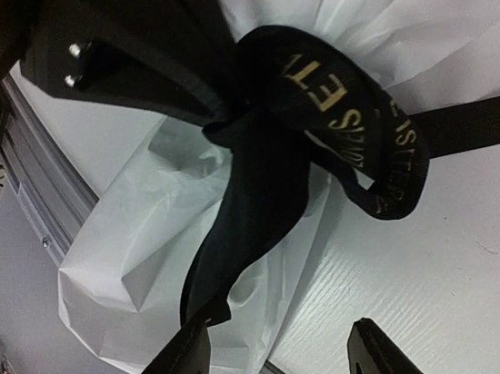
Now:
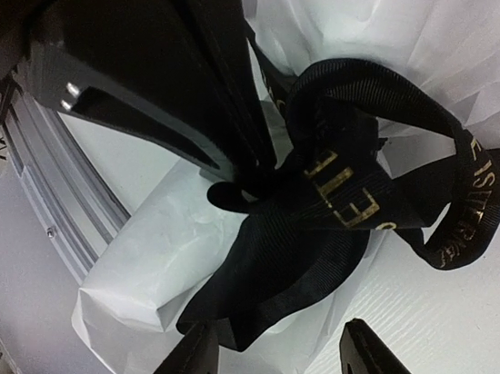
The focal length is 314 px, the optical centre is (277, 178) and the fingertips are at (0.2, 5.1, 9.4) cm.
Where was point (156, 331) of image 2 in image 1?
[130, 311]
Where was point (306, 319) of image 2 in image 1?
[262, 284]
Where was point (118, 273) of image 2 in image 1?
[91, 250]
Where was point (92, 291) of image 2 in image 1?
[69, 271]
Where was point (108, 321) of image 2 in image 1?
[86, 302]
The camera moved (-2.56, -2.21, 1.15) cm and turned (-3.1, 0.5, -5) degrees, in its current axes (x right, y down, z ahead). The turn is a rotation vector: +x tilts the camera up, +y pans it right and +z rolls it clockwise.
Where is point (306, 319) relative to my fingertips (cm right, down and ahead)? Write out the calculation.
In image 1: (262, 284)
Lens distortion: too large to triangulate
Estimated depth ≈ 15.0 cm
Right of the camera ≈ 1.5 cm
Down from the camera ≈ 7.2 cm
From the fingertips = (right, down, depth) - fingertips = (1.5, 7.2, 15.0) - (0.2, 5.1, 9.4) = (1.3, 2.1, 5.6) cm
Would closing now pinch that exact spot? no
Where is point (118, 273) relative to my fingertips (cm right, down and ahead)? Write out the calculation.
In image 1: (91, 250)
Lens distortion: large, but it has little effect on this depth
Without the rotation = (91, 250) rotated by (3.1, -0.5, 5) degrees = (84, 216)
Disparity in y = 216 - 273 = -57 px
Pixels from centre = 216 - 178 = 38 px
Depth = (focal length × move down - pixels from centre × move ahead) / disparity = (314 × (-2.21) - 38 × 1.15) / (-57) = (-693.94 - 43.7) / (-57) = -737.64 / (-57) = 12.9 cm
Right of the camera ≈ -7.4 cm
Down from the camera ≈ 4.4 cm
From the fingertips = (right, down, depth) - fingertips = (-7.4, 4.4, 12.9) - (0.2, 5.1, 9.4) = (-7.6, -0.7, 3.5) cm
Would closing now pinch that exact spot? no
